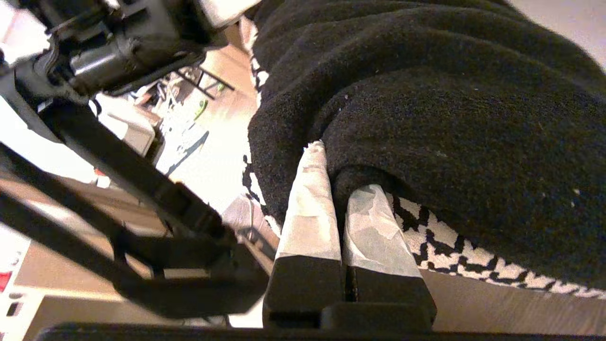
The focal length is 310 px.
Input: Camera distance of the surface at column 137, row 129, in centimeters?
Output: 362
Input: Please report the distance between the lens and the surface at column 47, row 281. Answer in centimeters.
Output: 104
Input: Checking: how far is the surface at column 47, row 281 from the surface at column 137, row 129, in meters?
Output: 2.94
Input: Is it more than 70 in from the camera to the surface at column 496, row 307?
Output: no
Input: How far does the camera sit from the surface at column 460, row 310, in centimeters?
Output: 75
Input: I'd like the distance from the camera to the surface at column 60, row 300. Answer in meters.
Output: 1.04
